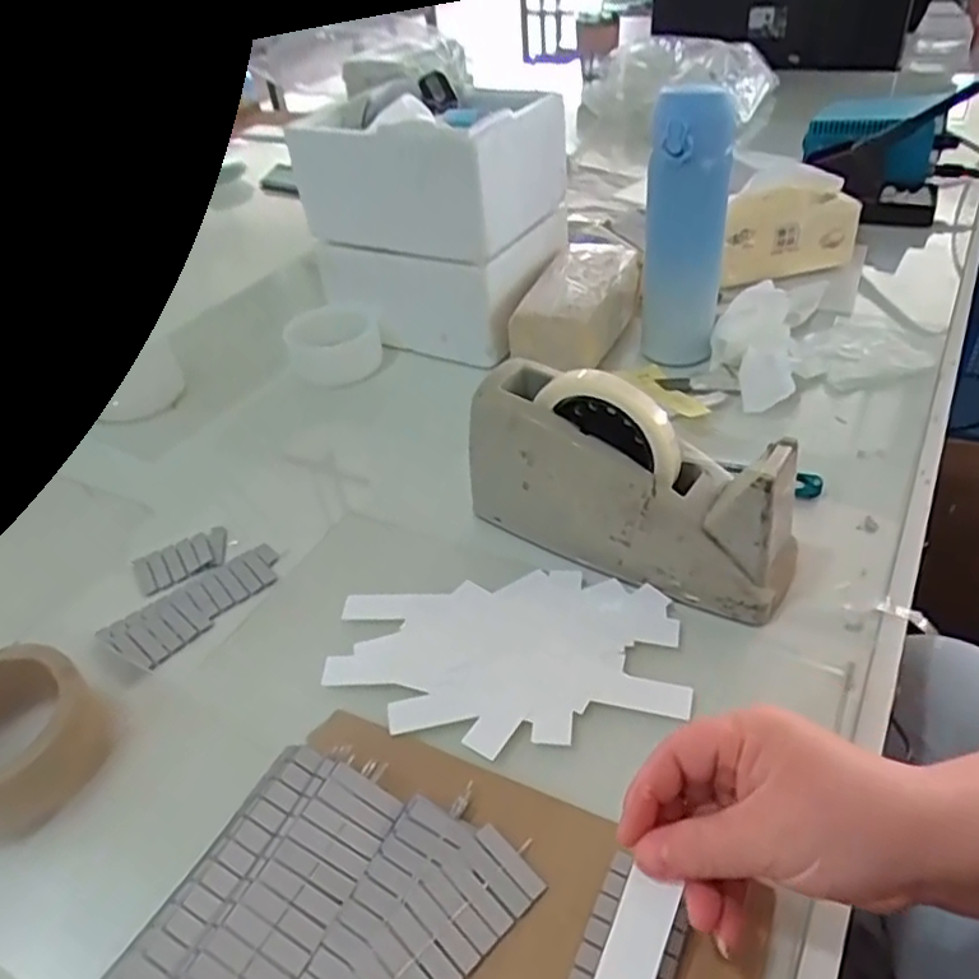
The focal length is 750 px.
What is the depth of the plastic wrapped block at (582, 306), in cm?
70.2
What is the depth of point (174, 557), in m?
0.539
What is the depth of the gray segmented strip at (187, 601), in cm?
50.7
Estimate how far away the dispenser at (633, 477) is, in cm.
47.7
